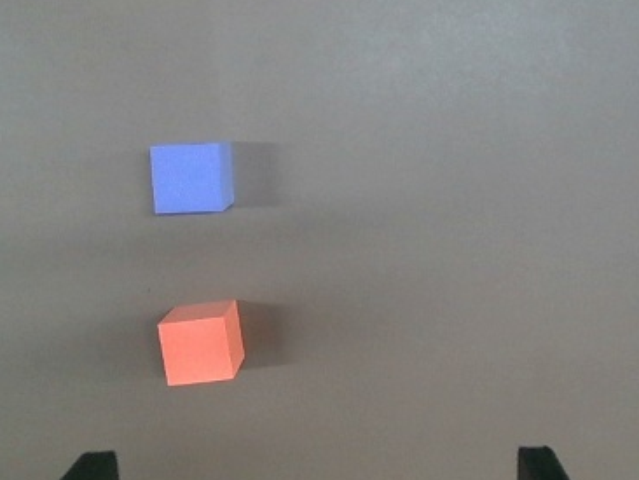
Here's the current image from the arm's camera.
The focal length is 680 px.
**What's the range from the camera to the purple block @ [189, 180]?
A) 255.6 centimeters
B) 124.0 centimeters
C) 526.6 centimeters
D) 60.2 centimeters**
D

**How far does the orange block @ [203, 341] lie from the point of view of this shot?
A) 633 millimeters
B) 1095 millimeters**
A

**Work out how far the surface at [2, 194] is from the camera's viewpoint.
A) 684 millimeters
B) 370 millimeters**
A

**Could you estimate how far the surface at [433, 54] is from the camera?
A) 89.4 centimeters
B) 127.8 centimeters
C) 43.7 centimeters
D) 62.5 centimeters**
D

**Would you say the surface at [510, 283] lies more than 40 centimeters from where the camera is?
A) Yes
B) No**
A

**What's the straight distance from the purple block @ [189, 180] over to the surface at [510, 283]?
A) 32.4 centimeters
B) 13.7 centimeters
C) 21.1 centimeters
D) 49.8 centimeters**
A

